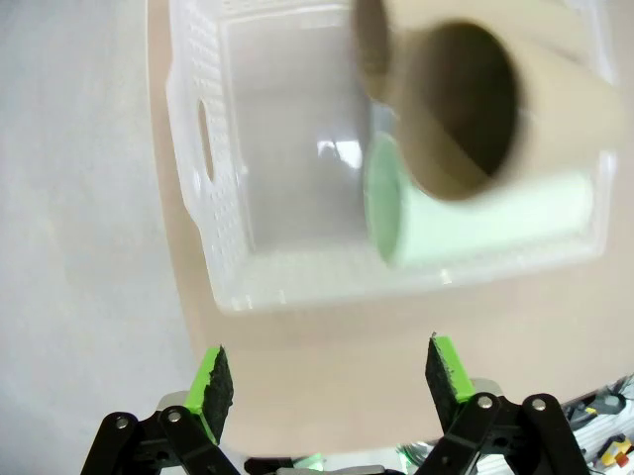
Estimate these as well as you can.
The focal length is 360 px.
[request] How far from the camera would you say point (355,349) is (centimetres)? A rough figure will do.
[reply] approximately 32 cm
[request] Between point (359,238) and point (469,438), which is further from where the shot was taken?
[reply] point (359,238)
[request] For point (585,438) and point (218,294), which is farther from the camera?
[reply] point (585,438)
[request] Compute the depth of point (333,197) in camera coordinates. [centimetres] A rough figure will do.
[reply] approximately 27 cm
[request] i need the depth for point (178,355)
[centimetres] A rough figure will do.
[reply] approximately 126 cm
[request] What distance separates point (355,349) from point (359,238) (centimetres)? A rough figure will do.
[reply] approximately 11 cm
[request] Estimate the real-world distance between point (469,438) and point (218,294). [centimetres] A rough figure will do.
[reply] approximately 24 cm
